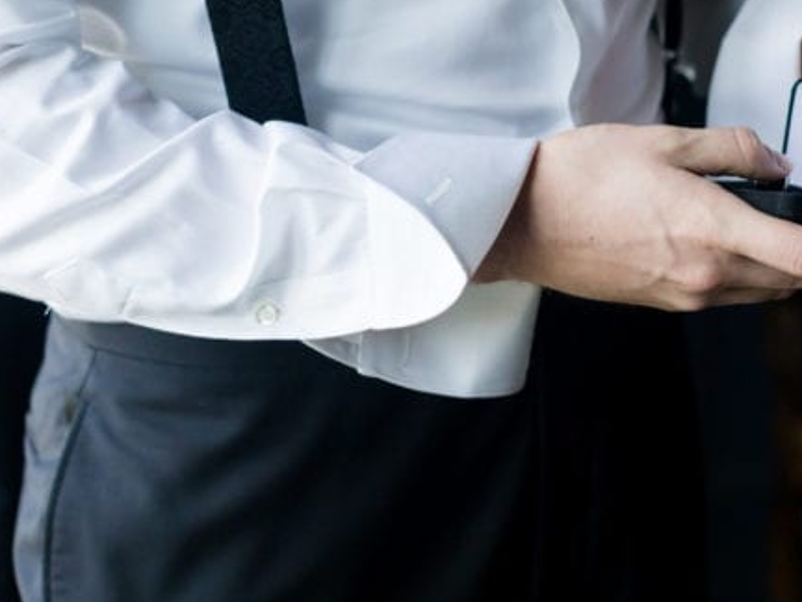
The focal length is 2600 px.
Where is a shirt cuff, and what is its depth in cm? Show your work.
Location: (468, 231)
Opposite edges: (448, 394), (457, 134)
Size in the image = √((457 − 448)² + (394 − 134)²) = 260 px
Actual size ≈ 11.5 cm
Distance from the camera = focal length × actual size ÷ size in the image = 2600 × 11.5 ÷ 260 = 115.0 cm
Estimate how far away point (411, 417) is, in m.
1.211
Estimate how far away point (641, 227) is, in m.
1.079
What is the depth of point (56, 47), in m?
1.087
